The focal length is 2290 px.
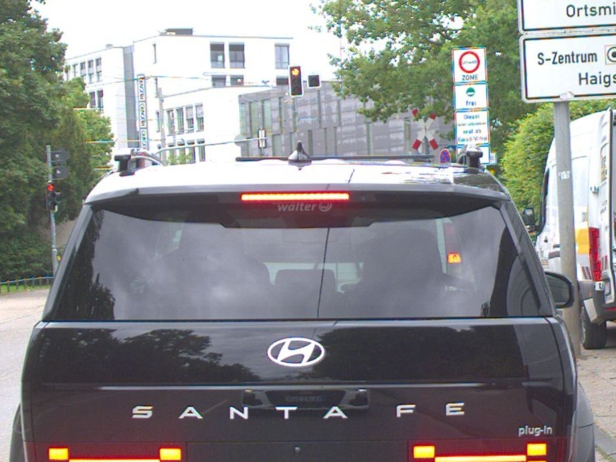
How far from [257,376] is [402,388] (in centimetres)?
43

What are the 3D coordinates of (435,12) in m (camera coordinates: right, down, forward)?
(3.56, -6.08, 64.09)

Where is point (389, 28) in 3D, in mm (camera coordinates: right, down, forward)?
(2259, -5580, 63540)

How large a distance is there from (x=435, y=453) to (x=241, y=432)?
579mm

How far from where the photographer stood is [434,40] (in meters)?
63.4

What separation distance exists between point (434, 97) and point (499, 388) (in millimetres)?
57243

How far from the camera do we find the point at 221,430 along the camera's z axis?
668 centimetres

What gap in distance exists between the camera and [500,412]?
21.7 ft

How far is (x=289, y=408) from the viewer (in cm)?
665

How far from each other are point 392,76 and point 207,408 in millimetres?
59061

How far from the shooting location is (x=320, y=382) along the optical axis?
22.2 feet

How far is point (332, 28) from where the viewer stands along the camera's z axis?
64.1 m

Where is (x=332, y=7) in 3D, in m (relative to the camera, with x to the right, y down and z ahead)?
(0.68, -6.16, 63.68)

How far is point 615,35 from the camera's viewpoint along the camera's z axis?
85.7 ft

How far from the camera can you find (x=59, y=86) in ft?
200

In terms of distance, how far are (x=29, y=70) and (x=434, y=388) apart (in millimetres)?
54270

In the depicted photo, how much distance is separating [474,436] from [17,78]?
53.1m

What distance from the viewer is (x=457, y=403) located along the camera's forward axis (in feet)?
21.9
